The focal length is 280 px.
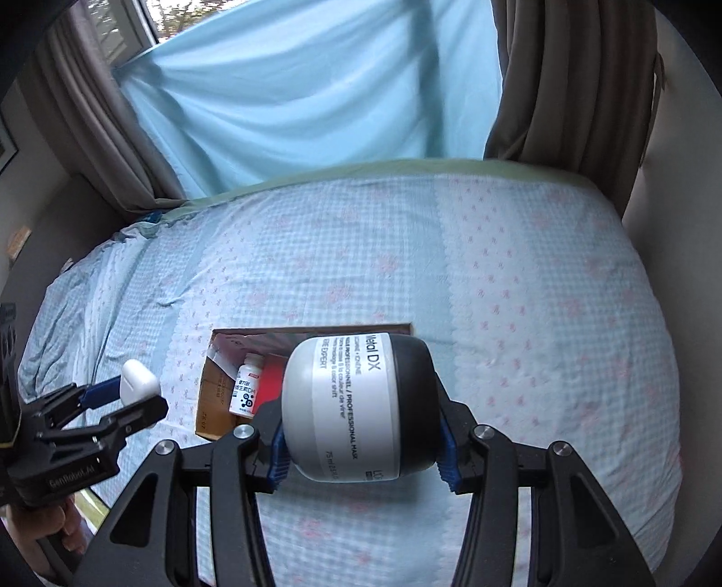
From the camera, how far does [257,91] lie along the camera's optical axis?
25.48 inches

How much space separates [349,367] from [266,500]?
40.5 centimetres

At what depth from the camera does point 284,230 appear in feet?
1.99

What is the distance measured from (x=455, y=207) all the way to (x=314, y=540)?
65.7 cm

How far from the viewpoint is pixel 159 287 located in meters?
0.63

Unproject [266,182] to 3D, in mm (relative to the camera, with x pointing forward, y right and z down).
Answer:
(728, -281, -372)

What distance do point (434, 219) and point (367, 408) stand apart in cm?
52.0

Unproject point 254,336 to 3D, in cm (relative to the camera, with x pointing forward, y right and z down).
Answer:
(38.6, -15.8, 4.2)

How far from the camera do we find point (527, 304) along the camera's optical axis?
0.40 metres

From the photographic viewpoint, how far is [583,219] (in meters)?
0.45

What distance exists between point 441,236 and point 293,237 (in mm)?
319

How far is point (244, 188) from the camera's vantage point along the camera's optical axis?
74.3cm

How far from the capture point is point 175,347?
516 mm

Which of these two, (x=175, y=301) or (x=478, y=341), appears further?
(x=175, y=301)

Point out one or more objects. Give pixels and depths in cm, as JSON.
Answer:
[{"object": "white label", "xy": [352, 407], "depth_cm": 7.2}]

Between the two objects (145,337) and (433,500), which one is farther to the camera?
(145,337)

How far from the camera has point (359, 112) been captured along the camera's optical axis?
71.8 cm

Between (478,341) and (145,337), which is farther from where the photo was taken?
(145,337)
